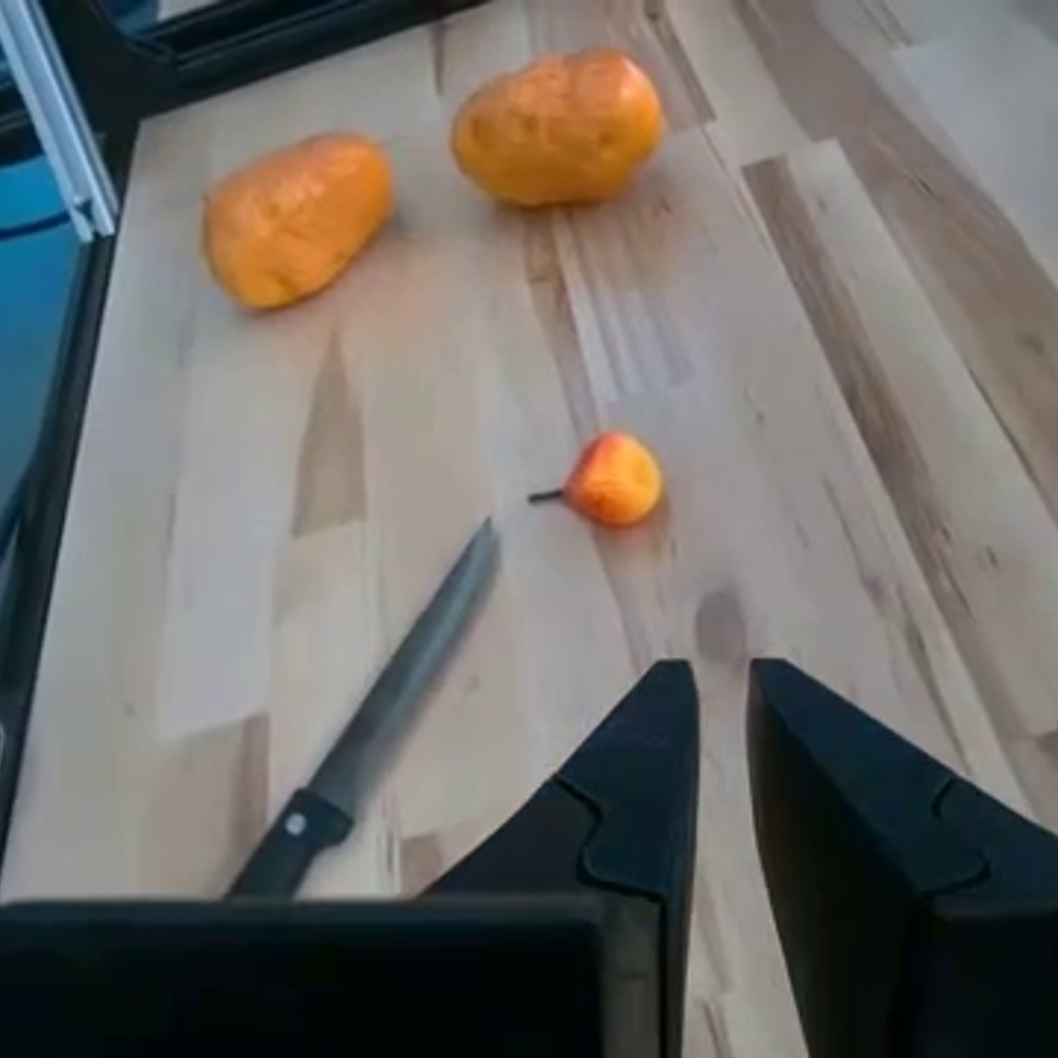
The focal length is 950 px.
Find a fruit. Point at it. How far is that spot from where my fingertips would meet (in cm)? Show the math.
Where the fingertips would meet: pixel (735, 693), depth ~ 10.9 cm
Fruit: pixel (301, 207), depth ~ 41.2 cm
Ahead = object depth - fingertip depth = 41.2 - 10.9 = 30.3 cm
Right of the fingertips ~ -16.0 cm
Down from the fingertips ~ -16.0 cm
Straight-line distance = sqrt(ahead**2 + right**2 + down**2) = sqrt(30.3**2 + (-16.0)**2 + (-16.0)**2) = 37.8 cm
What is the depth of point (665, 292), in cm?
39.3
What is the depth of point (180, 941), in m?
0.034
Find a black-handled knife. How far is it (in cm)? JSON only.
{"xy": [312, 824], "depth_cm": 28.6}
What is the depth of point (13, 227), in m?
0.541
